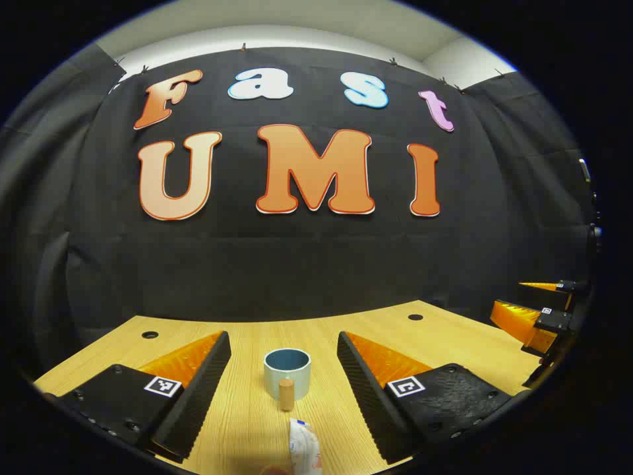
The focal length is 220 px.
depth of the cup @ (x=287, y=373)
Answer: Approx. 24.9 centimeters
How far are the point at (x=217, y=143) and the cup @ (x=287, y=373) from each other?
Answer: Approx. 69.9 centimeters
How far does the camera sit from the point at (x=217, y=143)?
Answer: Approx. 55.4 centimeters
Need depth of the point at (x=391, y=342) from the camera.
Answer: Approx. 45.7 centimeters
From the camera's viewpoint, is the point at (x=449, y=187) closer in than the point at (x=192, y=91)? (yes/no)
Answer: No
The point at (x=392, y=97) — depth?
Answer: Approx. 71.9 centimeters
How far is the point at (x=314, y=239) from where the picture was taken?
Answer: Approx. 63.1 centimeters
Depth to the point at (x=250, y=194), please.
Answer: Approx. 57.6 centimeters
